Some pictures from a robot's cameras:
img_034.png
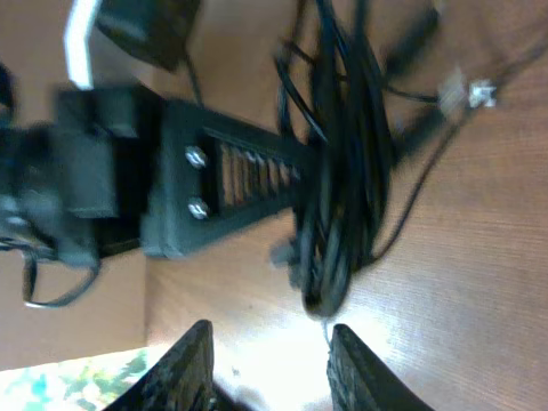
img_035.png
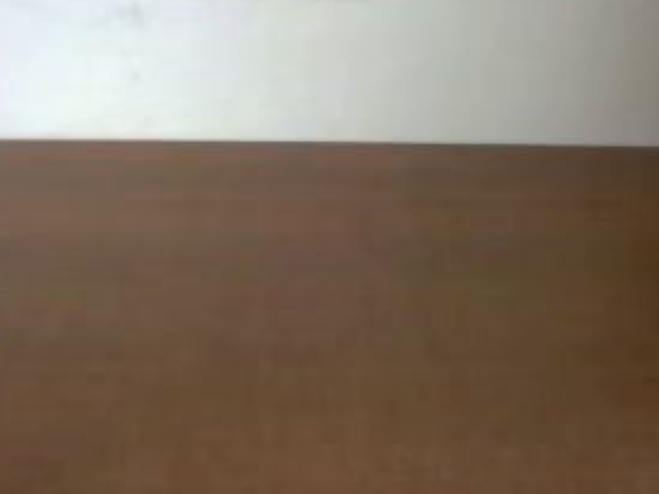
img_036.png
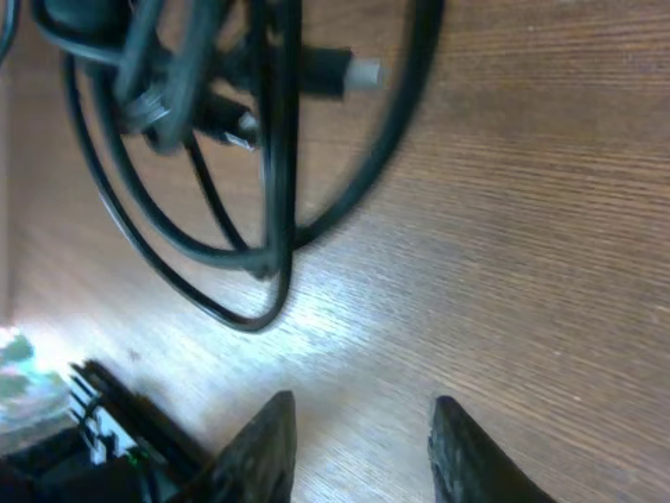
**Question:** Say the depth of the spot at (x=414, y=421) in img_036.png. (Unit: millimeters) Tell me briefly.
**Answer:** Somewhere near 225 millimeters.

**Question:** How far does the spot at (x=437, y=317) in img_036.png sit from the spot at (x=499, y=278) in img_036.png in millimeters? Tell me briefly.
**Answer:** 37 millimeters or so.

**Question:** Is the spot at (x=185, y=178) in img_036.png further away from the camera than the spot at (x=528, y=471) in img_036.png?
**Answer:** Yes.

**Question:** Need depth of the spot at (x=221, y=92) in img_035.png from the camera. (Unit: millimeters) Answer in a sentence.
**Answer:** The spot at (x=221, y=92) in img_035.png sits about 604 millimeters away.

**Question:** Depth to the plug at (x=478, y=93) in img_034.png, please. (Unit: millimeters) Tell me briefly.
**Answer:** Roughly 231 millimeters from the viewpoint.

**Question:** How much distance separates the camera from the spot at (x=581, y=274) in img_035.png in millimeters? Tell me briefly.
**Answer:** 477 millimeters from the camera.

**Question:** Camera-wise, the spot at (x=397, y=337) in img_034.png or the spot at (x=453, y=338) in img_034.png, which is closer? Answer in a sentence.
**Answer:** The spot at (x=453, y=338) in img_034.png is nearer.

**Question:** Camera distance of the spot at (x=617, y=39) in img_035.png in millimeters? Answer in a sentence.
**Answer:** It's about 606 millimeters away.

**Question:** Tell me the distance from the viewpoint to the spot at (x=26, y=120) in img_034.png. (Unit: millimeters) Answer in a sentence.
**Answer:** That's 720 millimeters.

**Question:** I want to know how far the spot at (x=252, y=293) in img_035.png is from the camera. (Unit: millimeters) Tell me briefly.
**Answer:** Maybe 443 millimeters.

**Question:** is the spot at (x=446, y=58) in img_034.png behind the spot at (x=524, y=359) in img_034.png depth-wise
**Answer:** Yes.

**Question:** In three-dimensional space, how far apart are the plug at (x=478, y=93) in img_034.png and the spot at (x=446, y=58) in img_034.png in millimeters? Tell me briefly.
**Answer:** About 36 millimeters apart.

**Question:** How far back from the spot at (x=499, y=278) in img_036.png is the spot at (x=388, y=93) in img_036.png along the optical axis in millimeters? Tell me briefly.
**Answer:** Something like 36 millimeters.

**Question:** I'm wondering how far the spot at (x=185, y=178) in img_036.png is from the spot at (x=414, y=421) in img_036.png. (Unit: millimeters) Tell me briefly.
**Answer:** Estimated: 257 millimeters.

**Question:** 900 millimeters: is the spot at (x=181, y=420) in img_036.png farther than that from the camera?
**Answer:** No.

